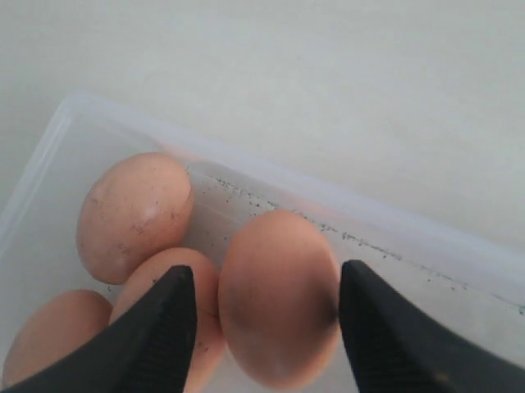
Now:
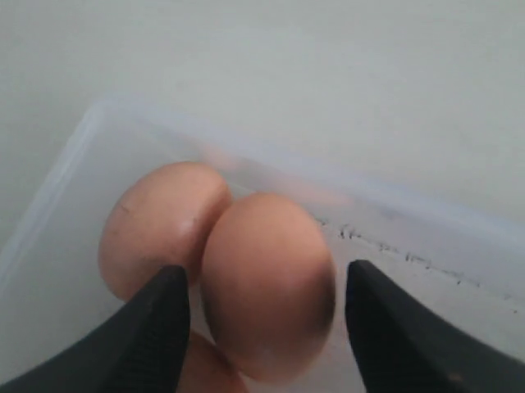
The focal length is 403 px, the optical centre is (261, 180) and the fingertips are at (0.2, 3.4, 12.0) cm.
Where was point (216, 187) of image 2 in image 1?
[181, 179]
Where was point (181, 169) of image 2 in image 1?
[148, 162]
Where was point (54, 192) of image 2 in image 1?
[34, 180]
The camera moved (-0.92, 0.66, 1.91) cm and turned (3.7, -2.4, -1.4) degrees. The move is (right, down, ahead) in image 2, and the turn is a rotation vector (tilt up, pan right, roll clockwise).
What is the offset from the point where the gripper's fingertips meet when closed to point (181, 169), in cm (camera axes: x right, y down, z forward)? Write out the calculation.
Same point in image 1: (148, 162)
Lens distortion: small
Without the rotation = (148, 162) rotated by (-3.7, 2.4, 1.4) degrees = (166, 186)
Shift in y = 186 − 169 = 17 px
Pixels from centre = 186 − 180 = 6 px
Depth = (focal length × move down − pixels from centre × move ahead) ÷ shift = (403 × 0.66 − 6 × 1.91) ÷ 17 = (265.98 − 11.46) ÷ 17 = 254.52 ÷ 17 = 15.0 cm
Right of the camera = (x − centre x) × depth ÷ focal length = (181 − 261) × 15.0 ÷ 403 = -3.0 cm
Down from the camera = (y − centre y) × depth ÷ focal length = (169 − 180) × 15.0 ÷ 403 = -0.4 cm
Offset = (right, down, depth) − fingertips = (-3.0, -0.4, 15.0) − (0.2, 3.4, 12.0) = (-3.2, -3.8, 3.0) cm
Between the fingers? no
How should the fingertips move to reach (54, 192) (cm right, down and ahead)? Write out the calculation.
Same point in image 1: (34, 180)
Lens distortion: small
Without the rotation = (34, 180) rotated by (-3.7, 2.4, 1.4) degrees = (55, 201)
Shift in y = 201 − 192 = 9 px, too small to triangulate
Depth by eye ≈ 22.8 cm
Right of the camera = (x − centre x) × depth ÷ focal length = (54 − 261) × 22.8 ÷ 403 = -11.7 cm
Down from the camera = (y − centre y) × depth ÷ focal length = (192 − 180) × 22.8 ÷ 403 = 0.7 cm
Offset = (right, down, depth) − fingertips = (-11.7, 0.7, 22.8) − (0.2, 3.4, 12.0) = (-11.9, -2.7, 10.8) cm
Between the fingers? no
